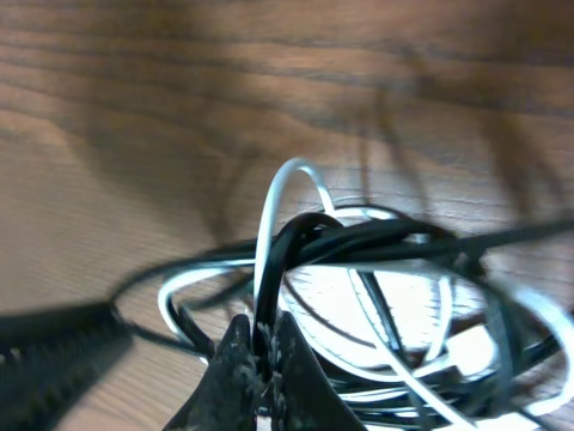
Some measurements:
Along the camera's viewing axis, the point at (298, 374) is 6.6 cm out.
The point at (536, 60) sits 11.8 cm from the camera.
Between the point at (102, 353) and the point at (17, 242), the nearer to the camera turns out to be the point at (102, 353).
The camera is separated from the point at (520, 158) by 12.5 cm.
